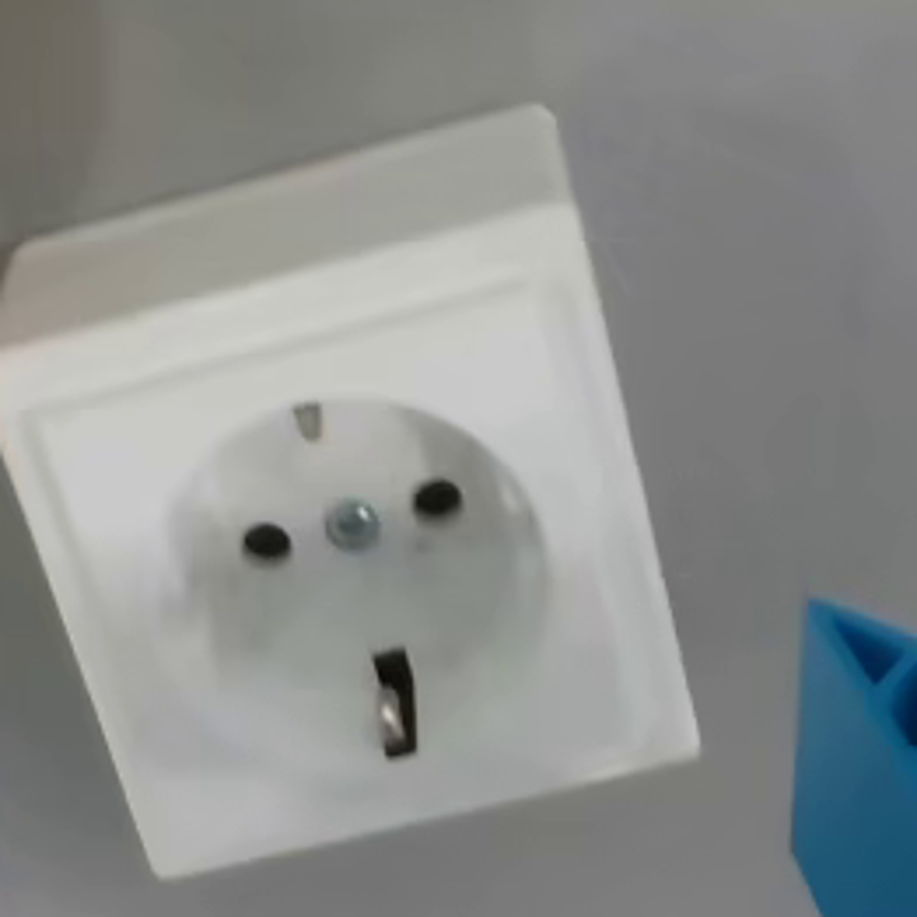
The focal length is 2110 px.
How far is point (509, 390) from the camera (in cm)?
20.4
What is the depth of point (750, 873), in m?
0.283
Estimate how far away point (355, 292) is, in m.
0.202
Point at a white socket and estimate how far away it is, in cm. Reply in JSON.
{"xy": [309, 414], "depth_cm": 21.0}
